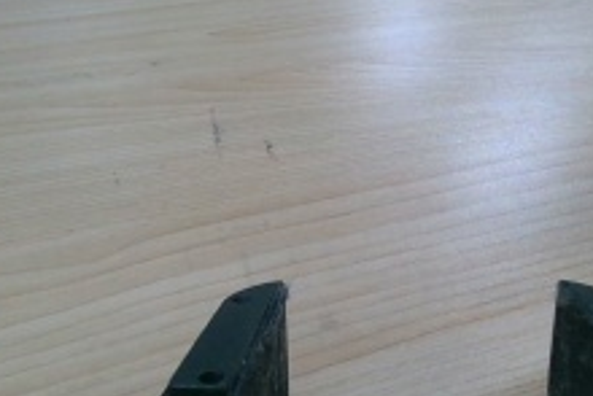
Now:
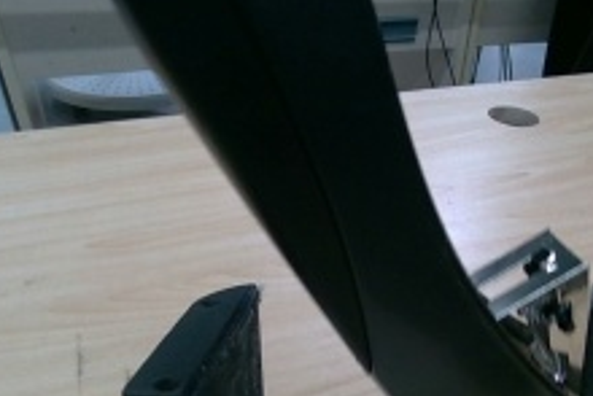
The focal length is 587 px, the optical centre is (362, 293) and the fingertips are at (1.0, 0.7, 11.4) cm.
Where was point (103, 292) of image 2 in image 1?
[232, 73]
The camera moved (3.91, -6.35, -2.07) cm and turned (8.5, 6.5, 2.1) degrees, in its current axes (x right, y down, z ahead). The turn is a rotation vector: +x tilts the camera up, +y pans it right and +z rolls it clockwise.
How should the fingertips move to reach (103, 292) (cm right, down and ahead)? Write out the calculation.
Match in image 1: (232, 73)
Lens distortion: small
Corrected for the turn = (232, 73) rotated by (-8.5, -6.5, -2.1) degrees = (161, 168)
Disparity in y = 168 - 292 = -124 px
Pixels from centre = 168 - 293 = -125 px
Depth = (focal length × move down - pixels from centre × move ahead) / disparity = (587 × (-6.35) - (-125) × (-2.07)) / (-124) = (-3727.45 - 258.75) / (-124) = -3986.2 / (-124) = 32.1 cm
Right of the camera = (x - centre x) × depth / focal length = (103 - 362) × 32.1 / 587 = -14.2 cm
Down from the camera = (y - centre y) × depth / focal length = (292 - 293) × 32.1 / 587 = -0.1 cm
From the fingertips = (right, down, depth) - fingertips = (-14.2, -0.1, 32.1) - (1.0, 0.7, 11.4) = (-15.2, -0.8, 20.7) cm
Between the fingers? no
